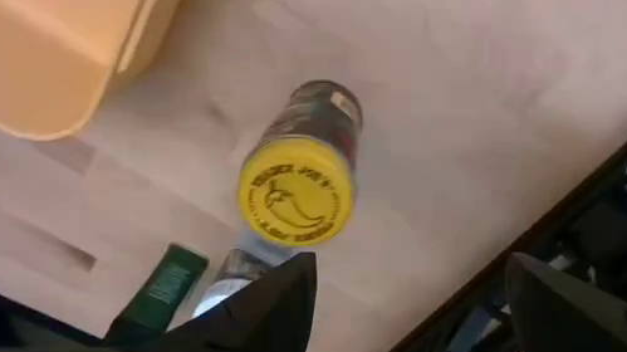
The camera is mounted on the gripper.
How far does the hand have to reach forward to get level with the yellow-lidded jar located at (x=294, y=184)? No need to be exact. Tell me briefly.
That'd be 59 millimetres.
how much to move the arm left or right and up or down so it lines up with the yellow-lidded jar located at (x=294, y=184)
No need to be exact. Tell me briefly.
Shift it 42 millimetres left and 3 millimetres up.
